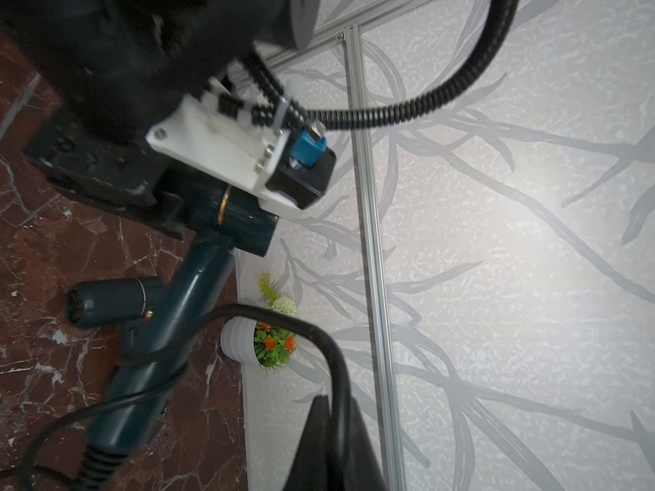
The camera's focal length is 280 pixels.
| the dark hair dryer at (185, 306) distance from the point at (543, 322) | 591 millimeters |
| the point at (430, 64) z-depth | 610 millimeters |
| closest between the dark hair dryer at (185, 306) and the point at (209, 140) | the point at (209, 140) |
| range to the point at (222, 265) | 212 millimeters |
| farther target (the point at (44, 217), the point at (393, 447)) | the point at (393, 447) |
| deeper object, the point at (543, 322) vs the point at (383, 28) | the point at (383, 28) |
